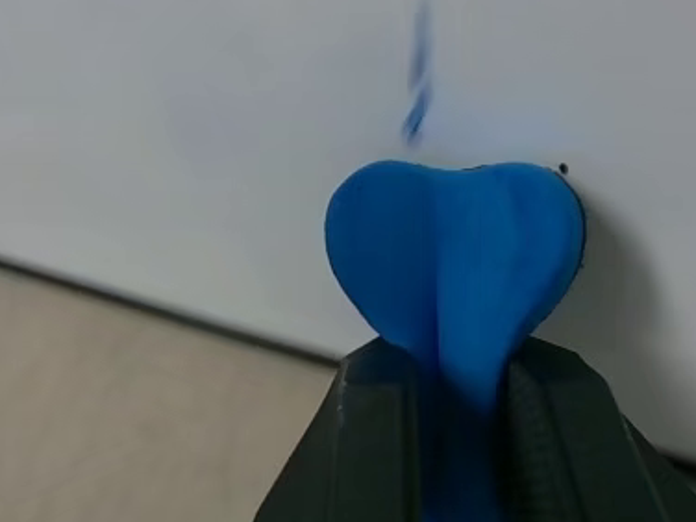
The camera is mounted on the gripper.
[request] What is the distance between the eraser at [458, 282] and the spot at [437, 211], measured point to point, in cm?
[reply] 0.9
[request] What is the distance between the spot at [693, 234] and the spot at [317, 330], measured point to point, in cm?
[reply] 7.1
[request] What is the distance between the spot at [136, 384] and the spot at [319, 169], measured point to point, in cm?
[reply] 6.7
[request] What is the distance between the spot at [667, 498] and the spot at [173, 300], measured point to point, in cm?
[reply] 11.4
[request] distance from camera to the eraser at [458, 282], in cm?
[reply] 9.0
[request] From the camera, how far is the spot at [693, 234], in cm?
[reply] 9.8
